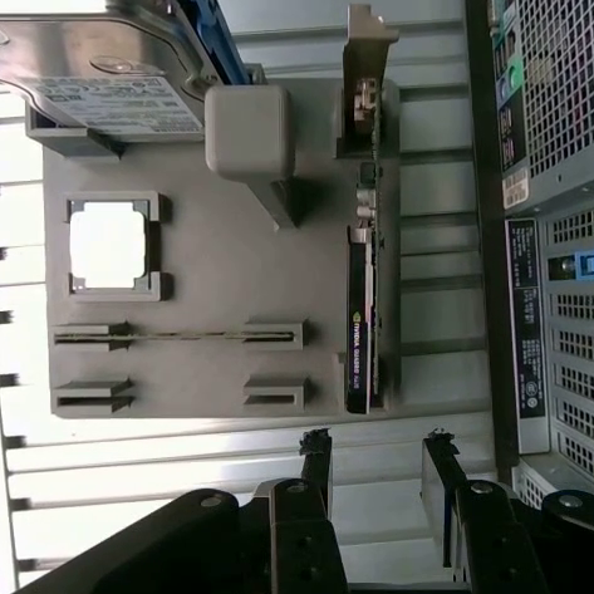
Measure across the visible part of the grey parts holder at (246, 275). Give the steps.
True size: about 16.6 cm
Edge pixels: (203, 146), (207, 416)
Size in the image = sqrt((207 - 203)^2 + (416 - 146)^2) = 270 px
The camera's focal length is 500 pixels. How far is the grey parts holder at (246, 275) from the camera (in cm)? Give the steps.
Distance from the camera = focal length * true size / size in the image = 500 * 16.6 / 270 = 30.7 cm
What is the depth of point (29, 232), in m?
0.31
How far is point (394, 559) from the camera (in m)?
0.32
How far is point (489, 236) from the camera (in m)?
0.30
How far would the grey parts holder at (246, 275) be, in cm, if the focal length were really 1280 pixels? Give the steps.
Distance from the camera = focal length * true size / size in the image = 1280 * 16.6 / 270 = 78.7 cm
